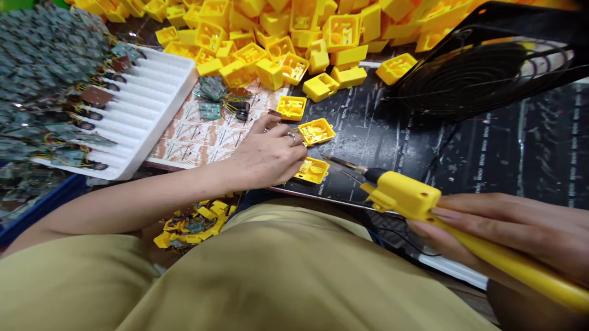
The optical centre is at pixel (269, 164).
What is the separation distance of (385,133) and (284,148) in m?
0.193

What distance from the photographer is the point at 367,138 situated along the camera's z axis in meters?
0.236

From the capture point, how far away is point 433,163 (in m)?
0.220

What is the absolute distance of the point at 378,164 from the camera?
8.96 inches

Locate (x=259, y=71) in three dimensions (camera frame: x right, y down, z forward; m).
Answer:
(-0.018, -0.212, 0.252)

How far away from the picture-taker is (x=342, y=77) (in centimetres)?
24.2

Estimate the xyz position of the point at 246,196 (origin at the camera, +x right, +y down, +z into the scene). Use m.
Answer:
(-0.073, 0.129, 0.450)

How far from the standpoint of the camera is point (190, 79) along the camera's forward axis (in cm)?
27.6

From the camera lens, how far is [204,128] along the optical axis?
0.275 metres

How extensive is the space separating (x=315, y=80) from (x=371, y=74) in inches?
4.20

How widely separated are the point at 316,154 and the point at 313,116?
90 millimetres

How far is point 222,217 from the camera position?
44.3cm

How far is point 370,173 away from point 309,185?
108mm

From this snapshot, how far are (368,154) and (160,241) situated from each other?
0.661 meters

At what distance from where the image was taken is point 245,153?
0.533 feet

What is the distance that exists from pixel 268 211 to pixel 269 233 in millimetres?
111

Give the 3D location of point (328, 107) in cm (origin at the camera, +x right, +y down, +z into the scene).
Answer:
(10.1, -13.1, 25.4)

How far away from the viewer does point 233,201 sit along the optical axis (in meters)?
0.496
